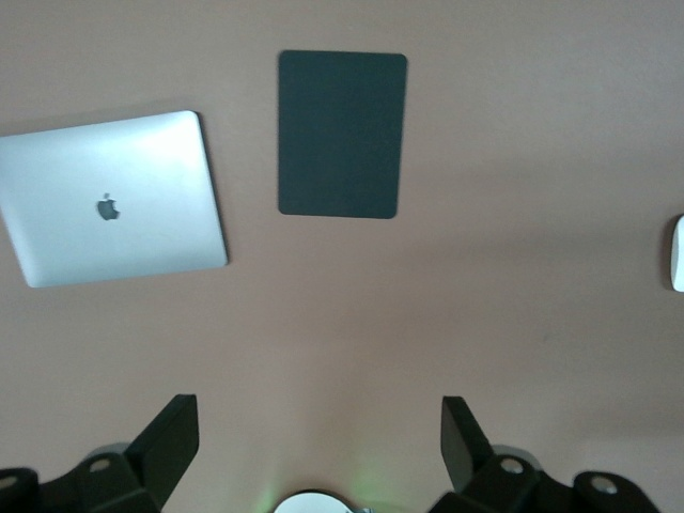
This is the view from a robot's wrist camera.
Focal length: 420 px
From the viewpoint of this photo, pixel <476, 358> is 63 centimetres away.
The straight-line distance between pixel <63, 264> and pixel <504, 73> is 66 centimetres.
The camera sees pixel <191, 106> at a depth of 54 centimetres.
